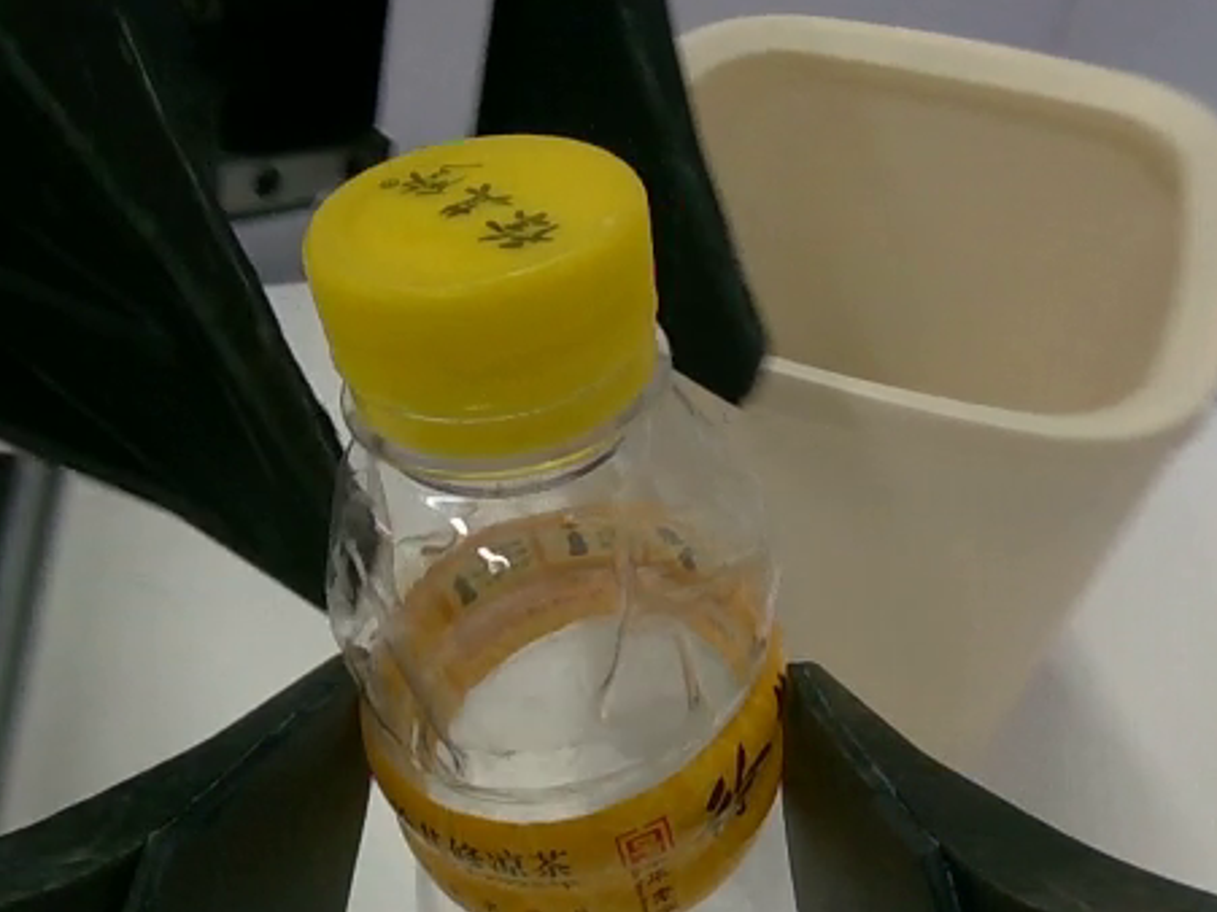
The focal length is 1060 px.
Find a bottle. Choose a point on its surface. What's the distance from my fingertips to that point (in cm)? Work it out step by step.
Where the fingertips would meet: at (576, 684), depth ≈ 14.9 cm
Bottle: at (554, 581), depth ≈ 11.0 cm
Ahead = object depth - fingertip depth = 11.0 - 14.9 = -3.9 cm
Right of the fingertips ≈ -0.1 cm
Down from the fingertips ≈ -1.6 cm
Total distance = √(ahead² + right² + down²) = √((-3.9)² + (-0.1)² + (-1.6)²) = 4.2 cm
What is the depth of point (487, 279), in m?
0.09
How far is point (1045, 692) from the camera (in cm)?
51.6
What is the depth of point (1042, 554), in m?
0.30
